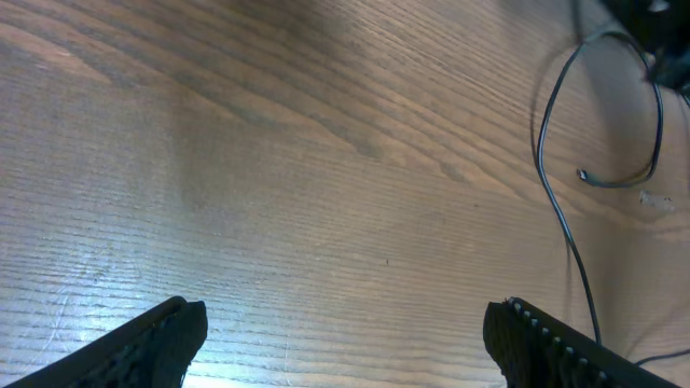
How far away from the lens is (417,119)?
0.946 ft

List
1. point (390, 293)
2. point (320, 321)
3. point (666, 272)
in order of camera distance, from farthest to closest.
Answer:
point (666, 272) → point (390, 293) → point (320, 321)

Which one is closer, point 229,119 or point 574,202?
point 229,119

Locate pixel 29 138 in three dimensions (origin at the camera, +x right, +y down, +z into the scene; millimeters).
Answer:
(-170, -30, 185)

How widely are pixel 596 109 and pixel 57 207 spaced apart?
49.3cm

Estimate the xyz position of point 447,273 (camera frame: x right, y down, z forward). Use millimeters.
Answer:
(88, 69, 307)

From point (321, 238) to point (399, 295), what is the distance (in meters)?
0.085

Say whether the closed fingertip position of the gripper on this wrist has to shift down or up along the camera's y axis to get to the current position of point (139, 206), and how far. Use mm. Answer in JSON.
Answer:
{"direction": "up", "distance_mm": 27}

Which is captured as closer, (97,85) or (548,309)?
(97,85)

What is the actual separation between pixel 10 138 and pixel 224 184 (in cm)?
11.0

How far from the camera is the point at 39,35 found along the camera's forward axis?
7.32 inches

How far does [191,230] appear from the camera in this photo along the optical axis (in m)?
0.220

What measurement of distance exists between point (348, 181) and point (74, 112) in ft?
0.566

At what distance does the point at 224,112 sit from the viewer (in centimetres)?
22.6

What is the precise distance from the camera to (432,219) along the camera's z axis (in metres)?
0.298

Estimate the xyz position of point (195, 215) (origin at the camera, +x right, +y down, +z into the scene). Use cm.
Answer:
(-9.6, 1.3, 22.1)

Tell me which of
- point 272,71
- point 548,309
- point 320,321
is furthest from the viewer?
point 548,309

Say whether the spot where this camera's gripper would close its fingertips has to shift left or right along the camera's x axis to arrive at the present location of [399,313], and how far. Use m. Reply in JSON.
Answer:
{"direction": "right", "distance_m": 0.044}

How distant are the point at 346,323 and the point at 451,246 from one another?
114 millimetres

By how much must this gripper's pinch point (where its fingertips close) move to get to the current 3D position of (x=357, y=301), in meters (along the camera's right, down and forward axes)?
(0.009, 0.049, 0.175)

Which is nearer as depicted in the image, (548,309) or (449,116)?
(449,116)

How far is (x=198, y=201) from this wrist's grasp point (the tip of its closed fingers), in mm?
159

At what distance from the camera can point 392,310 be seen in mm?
284

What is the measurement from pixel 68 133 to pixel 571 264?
454mm

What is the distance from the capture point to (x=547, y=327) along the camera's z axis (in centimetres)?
7.4

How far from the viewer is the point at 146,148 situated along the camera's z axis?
20.8 cm

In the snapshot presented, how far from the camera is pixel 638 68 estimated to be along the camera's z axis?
421mm
